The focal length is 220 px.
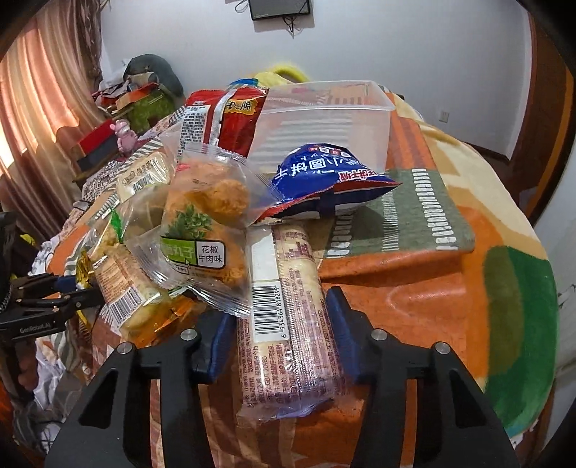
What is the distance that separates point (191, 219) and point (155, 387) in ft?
0.346

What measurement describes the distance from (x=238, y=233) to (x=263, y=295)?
3.1 centimetres

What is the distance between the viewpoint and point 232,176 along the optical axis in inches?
4.17

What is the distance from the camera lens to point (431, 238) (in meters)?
0.115

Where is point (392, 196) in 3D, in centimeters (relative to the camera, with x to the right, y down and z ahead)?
(9.5, -3.7, 17.3)

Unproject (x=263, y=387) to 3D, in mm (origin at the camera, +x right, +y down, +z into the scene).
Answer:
(-7, 56, 70)

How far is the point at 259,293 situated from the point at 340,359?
0.048 metres

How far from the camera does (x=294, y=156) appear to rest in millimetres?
151

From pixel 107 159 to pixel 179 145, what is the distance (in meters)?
1.123

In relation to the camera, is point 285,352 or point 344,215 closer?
point 285,352

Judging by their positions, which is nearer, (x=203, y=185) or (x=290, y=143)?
(x=203, y=185)

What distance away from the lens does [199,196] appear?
93 millimetres

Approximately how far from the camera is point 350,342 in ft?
0.242

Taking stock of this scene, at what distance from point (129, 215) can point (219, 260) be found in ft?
0.354

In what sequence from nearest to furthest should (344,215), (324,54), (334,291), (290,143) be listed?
(334,291), (344,215), (290,143), (324,54)

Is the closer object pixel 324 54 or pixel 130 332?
pixel 130 332

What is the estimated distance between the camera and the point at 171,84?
129.4 centimetres

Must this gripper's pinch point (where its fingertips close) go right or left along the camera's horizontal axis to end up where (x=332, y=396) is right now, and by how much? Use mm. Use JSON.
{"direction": "right", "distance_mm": 19}

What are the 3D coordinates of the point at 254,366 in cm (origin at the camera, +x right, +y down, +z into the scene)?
(-1.1, 5.0, 7.7)

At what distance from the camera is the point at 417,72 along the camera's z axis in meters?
1.011

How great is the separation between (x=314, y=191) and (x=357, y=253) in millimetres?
46

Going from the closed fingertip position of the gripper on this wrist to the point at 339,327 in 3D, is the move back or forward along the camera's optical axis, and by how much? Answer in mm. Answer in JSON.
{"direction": "back", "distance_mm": 43}

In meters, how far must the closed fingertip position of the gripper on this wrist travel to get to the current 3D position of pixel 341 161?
0.097

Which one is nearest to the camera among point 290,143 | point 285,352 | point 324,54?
point 285,352

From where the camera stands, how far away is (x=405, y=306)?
0.107 metres

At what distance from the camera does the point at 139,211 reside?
0.146 metres

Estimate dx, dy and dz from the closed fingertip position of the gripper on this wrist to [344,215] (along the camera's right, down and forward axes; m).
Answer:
(0.047, -0.055, 0.036)
